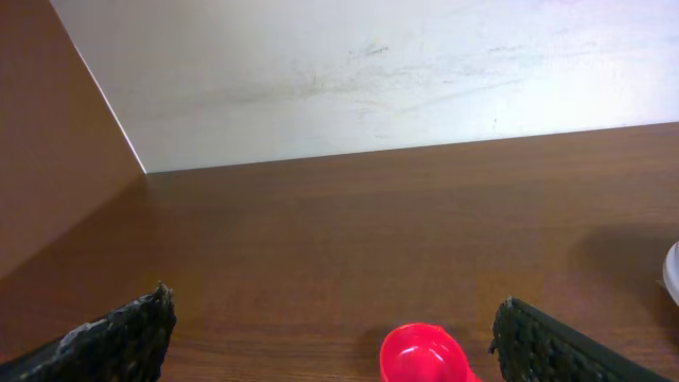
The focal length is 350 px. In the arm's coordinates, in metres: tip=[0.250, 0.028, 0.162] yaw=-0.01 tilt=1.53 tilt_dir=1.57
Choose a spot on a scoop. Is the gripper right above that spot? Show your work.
Scoop: at (422, 357)
Where the gripper would land: below the image
Gap right in the image: about 0.033 m
Gap up in the image: about 0.100 m
Image right, in the arm's axes = (cos(yaw), sin(yaw)) = (cos(-0.01), sin(-0.01)) = (1.000, -0.010)
Image up, in the arm's axes = (-sin(yaw), cos(yaw)) = (0.010, 1.000)
Move = gap right * image right + gap up * image up = 0.033 * (1.000, -0.010) + 0.100 * (0.010, 1.000) = (0.034, 0.100) m
Goal = tip + move = (0.250, 0.028) + (0.034, 0.100) = (0.284, 0.128) m
Length of the move = sqrt(0.034^2 + 0.100^2) = 0.106 m
Lined up (within 0.02 m)? 0.106 >= 0.02, so no
